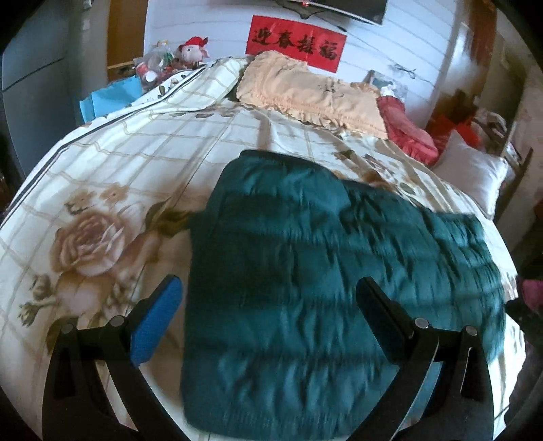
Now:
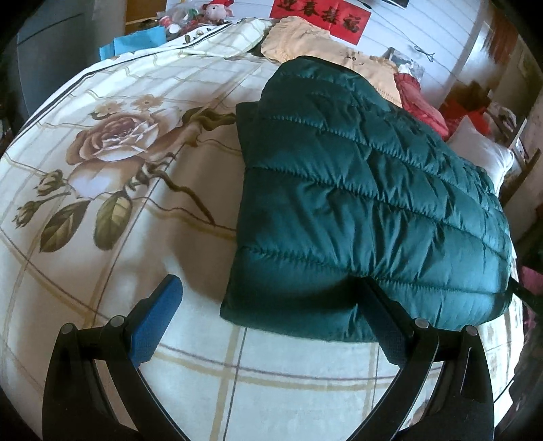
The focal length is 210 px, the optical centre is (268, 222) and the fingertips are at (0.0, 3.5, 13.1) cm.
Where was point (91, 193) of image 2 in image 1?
[78, 310]
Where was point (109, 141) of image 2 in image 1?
[84, 248]
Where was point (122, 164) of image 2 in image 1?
[97, 279]
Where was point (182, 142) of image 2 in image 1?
[144, 262]
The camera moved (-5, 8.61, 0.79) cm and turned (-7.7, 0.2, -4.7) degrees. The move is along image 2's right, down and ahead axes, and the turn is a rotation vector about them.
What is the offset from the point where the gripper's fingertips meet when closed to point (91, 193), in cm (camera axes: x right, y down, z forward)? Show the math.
In image 1: (78, 310)
Lens distortion: too large to triangulate
Estimated depth ~ 14.3 cm
Right of the camera ~ -16.7 cm
Down from the camera ~ -2.7 cm
Offset = (right, down, depth) - fingertips = (-16.7, -2.7, 14.3) - (0.0, 3.5, 13.1) = (-16.7, -6.2, 1.2) cm
Is that point where the fingertips would close? no
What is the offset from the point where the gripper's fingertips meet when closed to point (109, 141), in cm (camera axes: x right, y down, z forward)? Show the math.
In image 1: (84, 248)
Lens distortion: too large to triangulate
Estimated depth ~ 18.3 cm
Right of the camera ~ -19.0 cm
Down from the camera ~ -9.7 cm
Offset = (right, down, depth) - fingertips = (-19.0, -9.7, 18.3) - (0.0, 3.5, 13.1) = (-19.0, -13.2, 5.2) cm
Is that point where the fingertips would close? no
